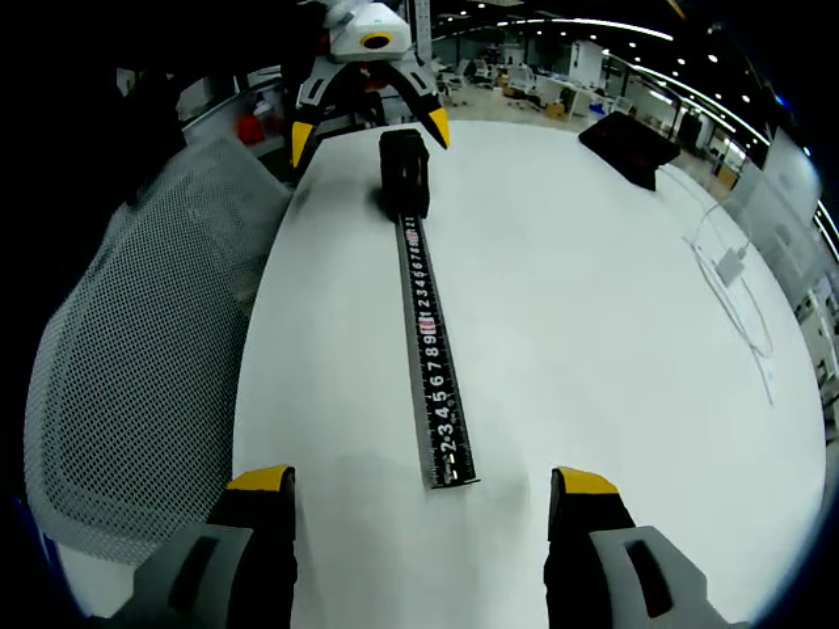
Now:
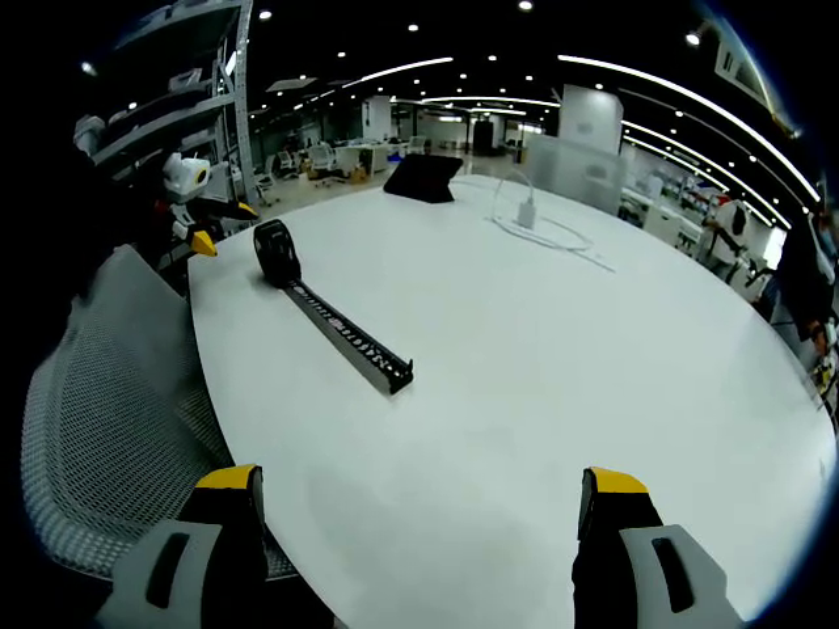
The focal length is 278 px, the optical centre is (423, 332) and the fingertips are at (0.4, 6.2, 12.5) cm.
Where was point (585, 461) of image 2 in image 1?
out of view
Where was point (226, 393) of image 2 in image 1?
[266, 331]
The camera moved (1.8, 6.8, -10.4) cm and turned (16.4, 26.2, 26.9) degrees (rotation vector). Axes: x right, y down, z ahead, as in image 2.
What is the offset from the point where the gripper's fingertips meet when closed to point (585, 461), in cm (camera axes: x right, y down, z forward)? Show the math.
Match in image 1: out of view, so can't triangulate
Estimated depth ≈ 16.4 cm
Right of the camera ≈ 12.0 cm
Down from the camera ≈ 9.6 cm
From the fingertips = (right, down, depth) - fingertips = (12.0, 9.6, 16.4) - (0.4, 6.2, 12.5) = (11.6, 3.4, 3.9) cm
Between the fingers? no
